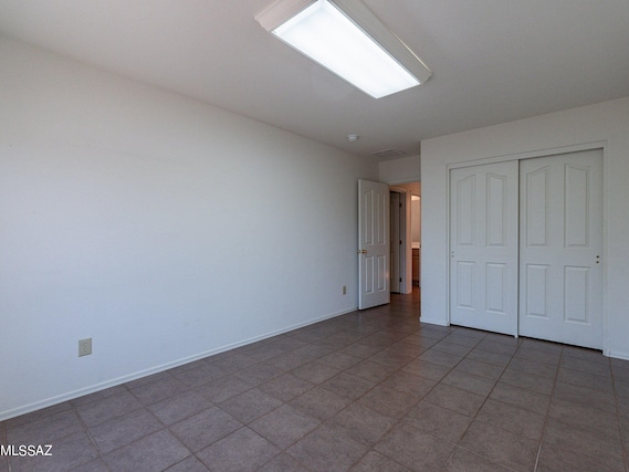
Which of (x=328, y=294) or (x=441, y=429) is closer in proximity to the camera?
(x=441, y=429)

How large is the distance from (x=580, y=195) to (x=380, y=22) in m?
2.84

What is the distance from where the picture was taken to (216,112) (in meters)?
3.11

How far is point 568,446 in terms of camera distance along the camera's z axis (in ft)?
5.84

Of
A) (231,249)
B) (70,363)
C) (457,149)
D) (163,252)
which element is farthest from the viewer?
(457,149)

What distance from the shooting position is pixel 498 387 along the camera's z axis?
2.45 meters

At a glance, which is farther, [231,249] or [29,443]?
[231,249]

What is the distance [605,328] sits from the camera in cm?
307

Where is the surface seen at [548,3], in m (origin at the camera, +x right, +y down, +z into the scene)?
(1.30, -1.29, 1.76)

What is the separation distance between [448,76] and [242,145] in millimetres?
2044

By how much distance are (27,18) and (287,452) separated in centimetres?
295

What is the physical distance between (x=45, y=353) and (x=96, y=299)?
1.48 ft

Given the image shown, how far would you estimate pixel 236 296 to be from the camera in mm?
3284

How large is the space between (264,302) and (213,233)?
101cm

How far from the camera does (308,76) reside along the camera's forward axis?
251 centimetres

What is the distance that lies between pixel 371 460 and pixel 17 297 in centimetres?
244

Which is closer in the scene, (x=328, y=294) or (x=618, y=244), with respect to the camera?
(x=618, y=244)

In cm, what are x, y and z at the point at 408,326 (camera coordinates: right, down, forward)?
(120, 116, 405)

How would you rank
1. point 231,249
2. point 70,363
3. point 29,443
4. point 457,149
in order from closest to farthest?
point 29,443 → point 70,363 → point 231,249 → point 457,149

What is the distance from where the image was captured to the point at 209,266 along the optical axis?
3.06m

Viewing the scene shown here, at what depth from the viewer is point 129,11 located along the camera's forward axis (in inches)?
70.5

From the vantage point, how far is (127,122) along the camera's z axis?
2543 mm

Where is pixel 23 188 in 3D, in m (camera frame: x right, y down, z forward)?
(-1.96, -0.32, 2.08)
